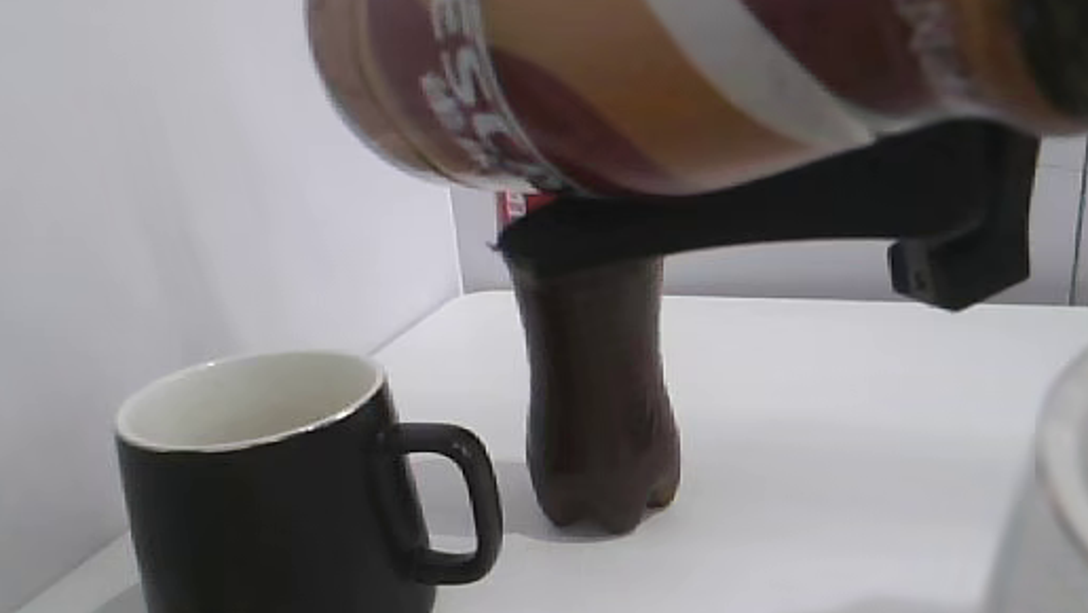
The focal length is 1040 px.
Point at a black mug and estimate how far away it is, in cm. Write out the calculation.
Location: (273, 521)
Opposite edges: (135, 558), (496, 486)
Size in the image = √((496 − 135)² + (558 − 486)²) = 368 px
Real size ≈ 10.9 cm
Depth = focal length × real size ÷ size in the image = 1040 × 10.9 ÷ 368 = 30.8 cm
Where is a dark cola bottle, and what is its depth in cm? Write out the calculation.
Location: (594, 396)
Opposite edges: (528, 401), (667, 389)
Size in the image = √((667 − 528)² + (401 − 389)²) = 140 px
Real size ≈ 5.4 cm
Depth = focal length × real size ÷ size in the image = 1040 × 5.4 ÷ 140 = 40.1 cm
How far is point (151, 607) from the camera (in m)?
0.324
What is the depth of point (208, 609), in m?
0.310
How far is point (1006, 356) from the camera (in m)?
0.554
